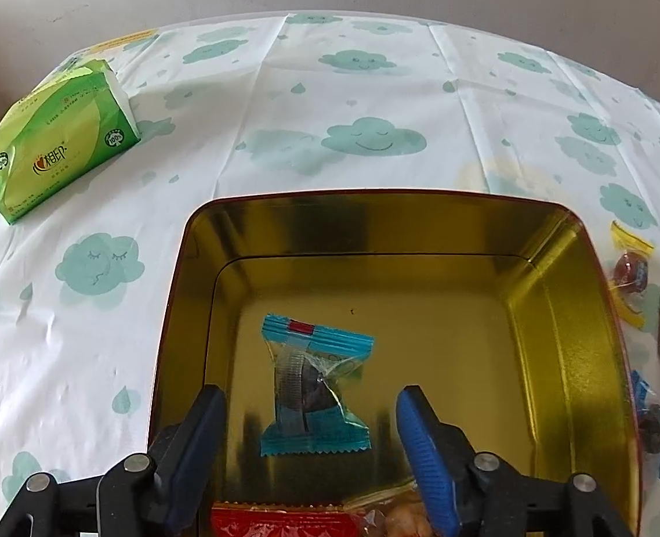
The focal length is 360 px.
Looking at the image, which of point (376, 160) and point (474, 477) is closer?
point (474, 477)

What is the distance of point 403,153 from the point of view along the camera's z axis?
0.731 feet

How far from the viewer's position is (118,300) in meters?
0.172

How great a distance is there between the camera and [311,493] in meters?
0.127

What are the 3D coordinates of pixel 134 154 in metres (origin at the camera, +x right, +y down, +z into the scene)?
(-0.145, -0.089, 0.232)

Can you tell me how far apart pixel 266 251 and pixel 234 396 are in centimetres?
6.9

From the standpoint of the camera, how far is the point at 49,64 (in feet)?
3.084

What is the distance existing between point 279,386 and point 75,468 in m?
0.122

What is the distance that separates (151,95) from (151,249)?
0.615 feet

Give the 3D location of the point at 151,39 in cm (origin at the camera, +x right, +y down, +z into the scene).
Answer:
(-23.2, -31.7, 36.6)

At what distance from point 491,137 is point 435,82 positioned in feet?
0.261

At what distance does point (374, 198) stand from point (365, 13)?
0.373 m

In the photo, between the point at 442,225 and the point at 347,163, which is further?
the point at 347,163

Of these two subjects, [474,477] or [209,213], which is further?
[209,213]

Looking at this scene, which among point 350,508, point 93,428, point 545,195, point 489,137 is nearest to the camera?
point 350,508

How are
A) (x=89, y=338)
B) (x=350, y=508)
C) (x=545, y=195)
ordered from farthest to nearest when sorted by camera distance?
1. (x=545, y=195)
2. (x=89, y=338)
3. (x=350, y=508)

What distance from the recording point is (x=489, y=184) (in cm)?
21.1

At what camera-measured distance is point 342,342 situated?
0.134 metres

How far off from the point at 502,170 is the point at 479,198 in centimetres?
10.4

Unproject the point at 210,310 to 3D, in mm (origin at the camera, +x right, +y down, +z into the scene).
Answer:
(-54, 18, 155)

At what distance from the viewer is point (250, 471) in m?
0.131

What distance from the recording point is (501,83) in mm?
282

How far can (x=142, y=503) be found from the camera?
59mm
